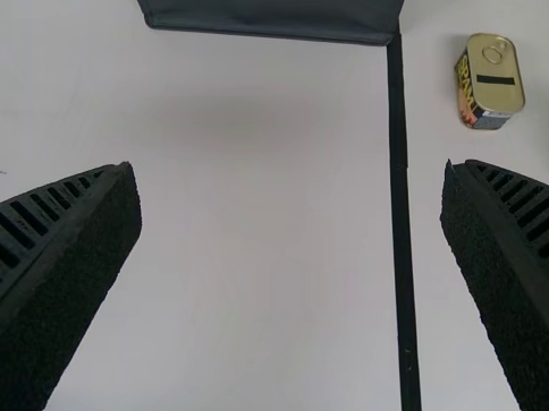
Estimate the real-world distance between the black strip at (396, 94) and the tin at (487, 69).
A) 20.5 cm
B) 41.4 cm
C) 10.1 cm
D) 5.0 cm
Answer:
C)
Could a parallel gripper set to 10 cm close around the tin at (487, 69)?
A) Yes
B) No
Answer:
A)
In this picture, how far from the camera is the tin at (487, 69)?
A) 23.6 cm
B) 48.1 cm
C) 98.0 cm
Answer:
B)
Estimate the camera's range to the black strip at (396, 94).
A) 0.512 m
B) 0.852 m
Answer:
A)
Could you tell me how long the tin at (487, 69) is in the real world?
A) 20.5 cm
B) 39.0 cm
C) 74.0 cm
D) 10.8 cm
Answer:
D)
